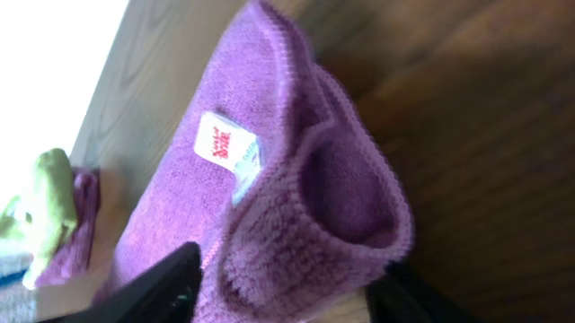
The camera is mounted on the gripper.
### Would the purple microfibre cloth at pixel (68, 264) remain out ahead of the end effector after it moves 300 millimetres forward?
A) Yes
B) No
B

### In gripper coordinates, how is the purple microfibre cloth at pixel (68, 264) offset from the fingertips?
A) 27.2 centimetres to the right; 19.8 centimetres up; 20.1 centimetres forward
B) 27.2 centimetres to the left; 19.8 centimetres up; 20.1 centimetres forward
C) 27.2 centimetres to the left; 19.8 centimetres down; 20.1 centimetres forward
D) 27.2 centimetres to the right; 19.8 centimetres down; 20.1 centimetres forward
C

